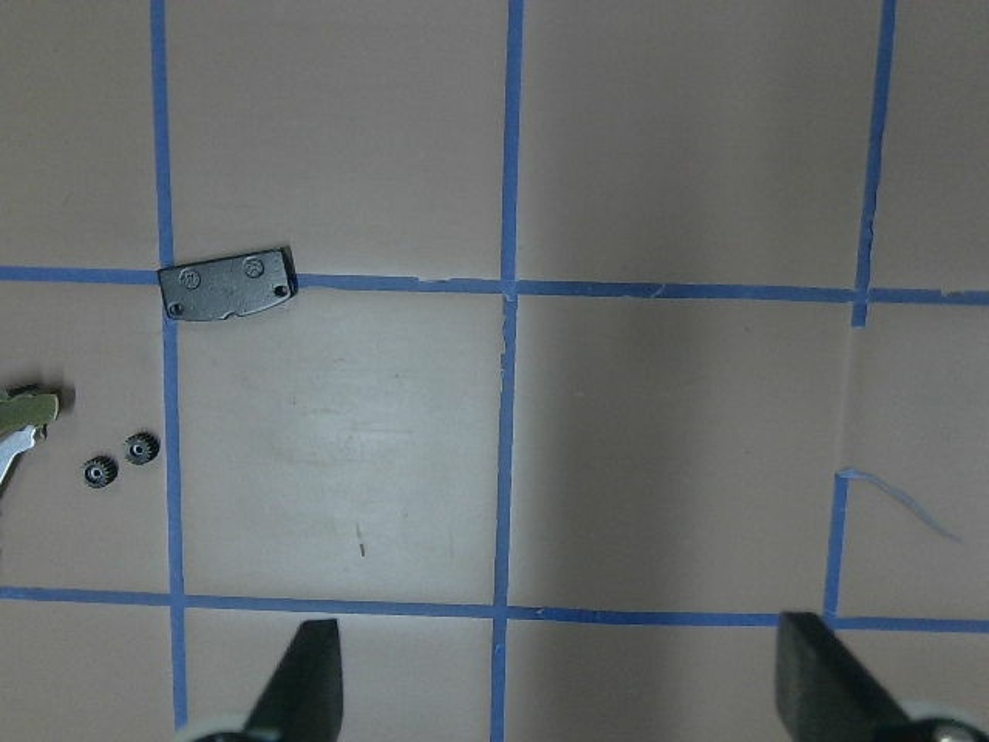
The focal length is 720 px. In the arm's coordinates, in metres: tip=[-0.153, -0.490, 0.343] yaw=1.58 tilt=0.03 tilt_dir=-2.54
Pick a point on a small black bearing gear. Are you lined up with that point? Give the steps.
Small black bearing gear: at (142, 447)
Going straight down, the gripper lands at: (529, 411)
Error right in the picture ~ -0.278 m
Error up in the picture ~ -0.021 m
Picture right, in the arm's axes = (cos(yaw), sin(yaw)) = (cos(1.58), sin(1.58)) = (-0.009, 1.000)
Picture up, in the arm's axes = (-sin(yaw), cos(yaw)) = (-1.000, -0.009)
Move = error right * picture right + error up * picture up = -0.278 * (-0.009, 1.000) + (-0.021) * (-1.000, -0.009) = (0.024, -0.278) m
Goal = tip + move = (-0.153, -0.490) + (0.024, -0.278) = (-0.129, -0.768) m
Length of the move = sqrt(0.024**2 + (-0.278)**2) = 0.279 m
Lined up (within 0.02 m)? 0.279 >= 0.02, so no
